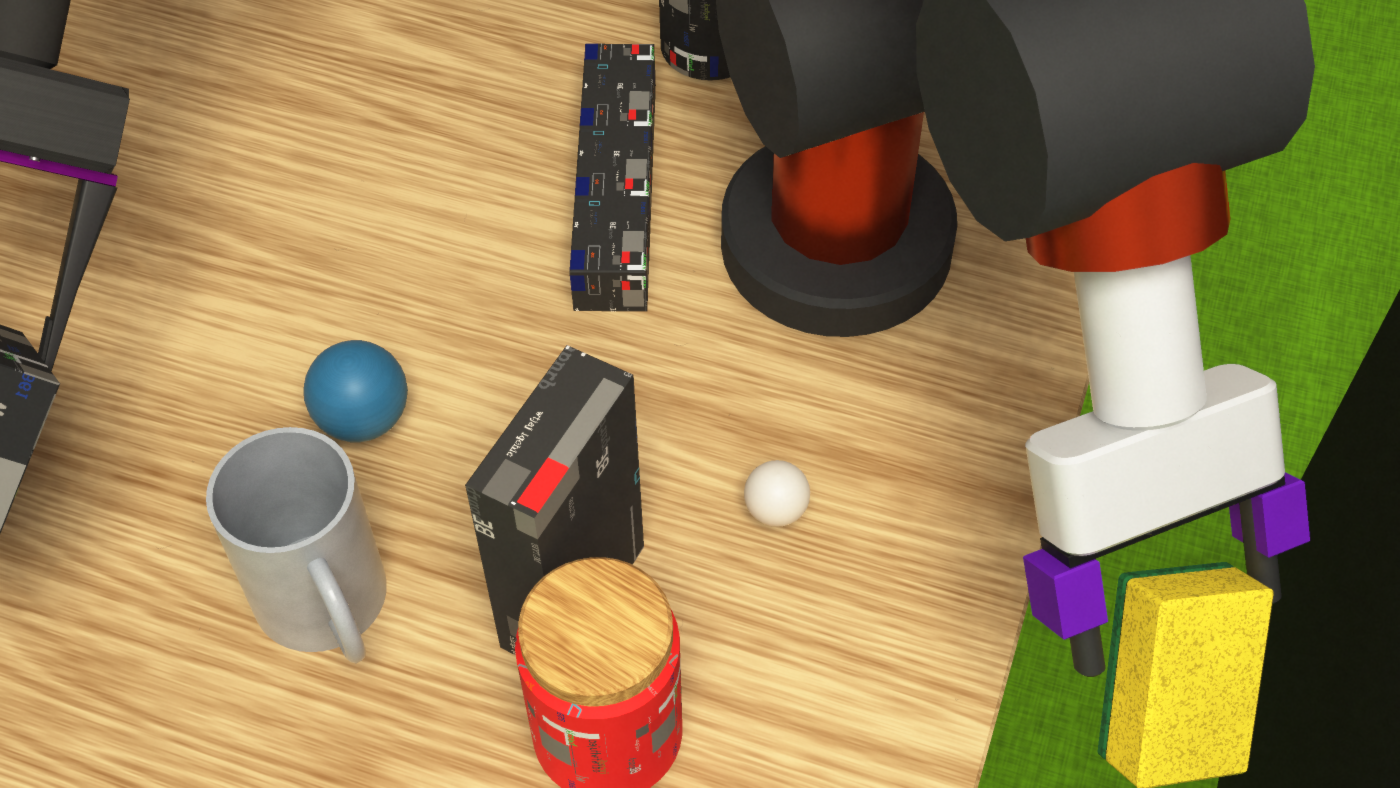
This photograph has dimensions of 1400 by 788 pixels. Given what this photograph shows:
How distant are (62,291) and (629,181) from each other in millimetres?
337

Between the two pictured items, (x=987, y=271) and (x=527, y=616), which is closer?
(x=527, y=616)

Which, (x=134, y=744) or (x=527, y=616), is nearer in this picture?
(x=527, y=616)

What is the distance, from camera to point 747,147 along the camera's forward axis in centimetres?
112.4

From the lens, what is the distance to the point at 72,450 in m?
0.997

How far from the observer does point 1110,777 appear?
5.460 feet

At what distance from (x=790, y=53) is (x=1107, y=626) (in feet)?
3.399

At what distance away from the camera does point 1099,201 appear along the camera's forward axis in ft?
2.234

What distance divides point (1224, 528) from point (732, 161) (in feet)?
2.999

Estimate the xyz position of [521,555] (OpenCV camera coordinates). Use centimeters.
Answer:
(-8.3, 7.5, 82.0)

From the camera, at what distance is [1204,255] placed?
79.50 inches

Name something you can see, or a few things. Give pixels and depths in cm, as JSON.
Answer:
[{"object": "jar", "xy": [601, 675], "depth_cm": 78.2}]

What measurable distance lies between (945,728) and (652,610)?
0.190m

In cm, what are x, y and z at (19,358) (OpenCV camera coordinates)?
(-32.2, -1.7, 84.0)

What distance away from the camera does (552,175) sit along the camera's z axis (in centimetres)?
111.2

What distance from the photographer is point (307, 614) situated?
89.1 cm

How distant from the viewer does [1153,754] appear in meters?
0.793
